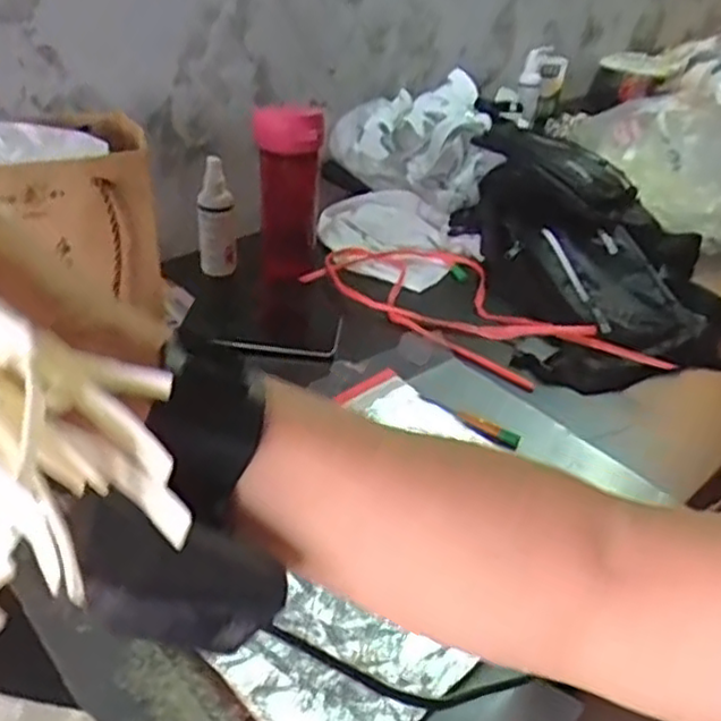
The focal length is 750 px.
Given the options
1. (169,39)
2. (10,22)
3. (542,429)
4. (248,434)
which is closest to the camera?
(248,434)

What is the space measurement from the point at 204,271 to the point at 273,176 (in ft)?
0.45

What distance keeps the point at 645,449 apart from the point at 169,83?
0.67 meters

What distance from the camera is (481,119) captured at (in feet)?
3.49

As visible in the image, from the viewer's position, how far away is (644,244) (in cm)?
89.1

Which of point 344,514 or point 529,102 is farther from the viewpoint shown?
point 529,102

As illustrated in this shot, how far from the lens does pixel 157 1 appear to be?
83.9 cm

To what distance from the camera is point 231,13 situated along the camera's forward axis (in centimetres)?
92.1

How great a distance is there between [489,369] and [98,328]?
556mm

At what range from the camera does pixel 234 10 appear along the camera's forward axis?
3.018 ft

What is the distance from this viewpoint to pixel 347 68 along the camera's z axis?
111.0cm

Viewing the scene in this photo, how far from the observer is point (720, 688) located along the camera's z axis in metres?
0.24

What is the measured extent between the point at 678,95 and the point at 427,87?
1.439 ft

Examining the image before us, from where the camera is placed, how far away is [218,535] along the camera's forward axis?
0.23m

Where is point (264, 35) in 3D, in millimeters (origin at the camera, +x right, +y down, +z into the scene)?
(-125, -422, 978)

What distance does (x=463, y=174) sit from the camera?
3.316 feet

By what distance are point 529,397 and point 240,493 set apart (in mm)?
507

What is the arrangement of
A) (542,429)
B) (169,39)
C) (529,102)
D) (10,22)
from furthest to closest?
(529,102) > (169,39) > (10,22) > (542,429)

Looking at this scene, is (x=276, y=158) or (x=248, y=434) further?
(x=276, y=158)

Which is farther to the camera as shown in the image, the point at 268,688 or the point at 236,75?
the point at 236,75

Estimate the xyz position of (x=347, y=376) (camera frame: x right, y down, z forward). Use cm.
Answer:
(-1.2, 1.5, 68.5)

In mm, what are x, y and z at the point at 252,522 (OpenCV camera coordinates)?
(-35, 52, 244)

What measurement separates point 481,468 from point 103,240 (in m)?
0.38
